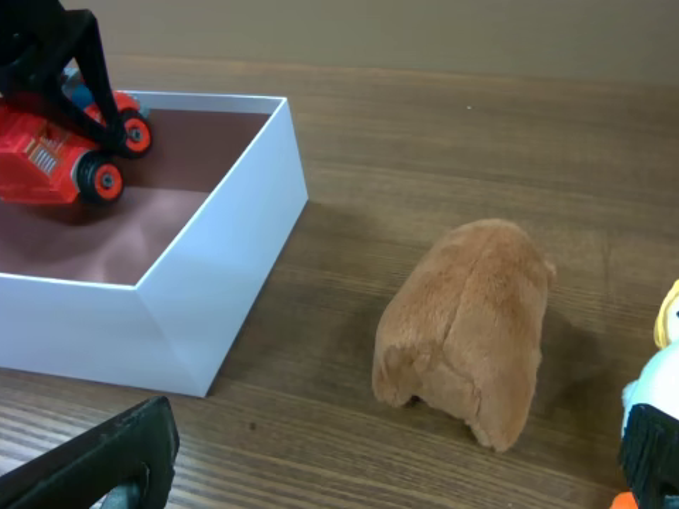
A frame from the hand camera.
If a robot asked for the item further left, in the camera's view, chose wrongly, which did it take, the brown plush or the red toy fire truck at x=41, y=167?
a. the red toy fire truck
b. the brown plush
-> b. the brown plush
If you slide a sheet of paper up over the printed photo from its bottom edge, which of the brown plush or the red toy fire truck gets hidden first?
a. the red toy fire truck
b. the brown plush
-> b. the brown plush
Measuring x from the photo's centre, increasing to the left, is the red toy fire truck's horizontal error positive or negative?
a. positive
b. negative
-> a. positive
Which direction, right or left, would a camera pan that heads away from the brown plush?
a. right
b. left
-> b. left
